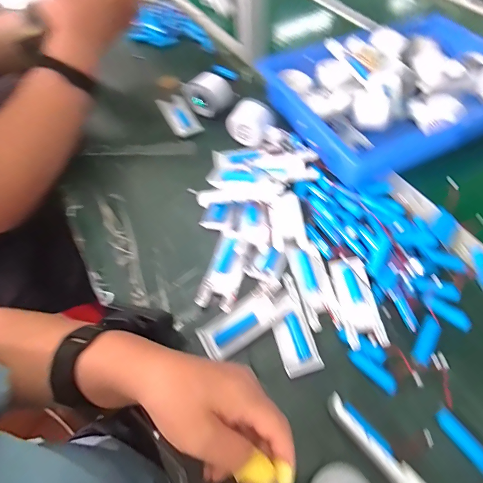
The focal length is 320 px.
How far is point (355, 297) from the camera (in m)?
0.35
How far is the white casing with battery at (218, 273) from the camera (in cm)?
39.5
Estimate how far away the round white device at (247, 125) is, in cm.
51.7
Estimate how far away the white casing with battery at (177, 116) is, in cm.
55.8
